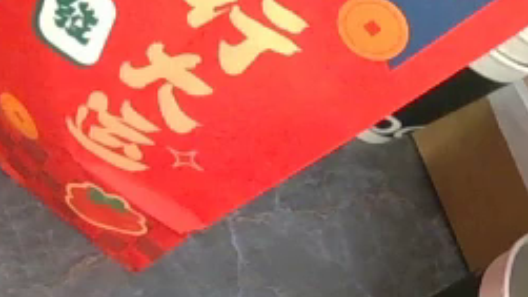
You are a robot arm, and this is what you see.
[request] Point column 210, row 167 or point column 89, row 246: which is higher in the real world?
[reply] Point column 210, row 167.
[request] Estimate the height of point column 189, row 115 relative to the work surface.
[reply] 4.2 inches.
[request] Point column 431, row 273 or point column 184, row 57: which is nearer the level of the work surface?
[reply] Point column 431, row 273.
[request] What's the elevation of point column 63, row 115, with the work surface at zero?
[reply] 2.6 inches.
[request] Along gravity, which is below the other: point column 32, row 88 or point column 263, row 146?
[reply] Point column 32, row 88.
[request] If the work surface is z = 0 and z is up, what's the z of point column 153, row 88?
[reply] 4.1 inches.
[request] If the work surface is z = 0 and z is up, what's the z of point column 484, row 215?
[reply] 1.1 inches.
